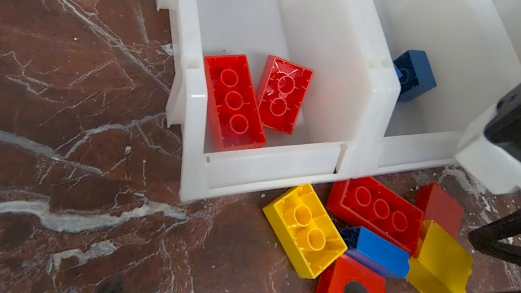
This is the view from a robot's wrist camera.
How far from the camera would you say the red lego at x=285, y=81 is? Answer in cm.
Depth: 25.0 centimeters.

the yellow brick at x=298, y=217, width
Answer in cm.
3.6 centimeters

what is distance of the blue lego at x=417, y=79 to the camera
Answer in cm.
27.9 centimeters or so.

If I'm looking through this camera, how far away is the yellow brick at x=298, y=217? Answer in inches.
It's roughly 8.8 inches from the lens.

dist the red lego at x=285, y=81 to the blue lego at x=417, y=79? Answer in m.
About 0.119 meters apart.

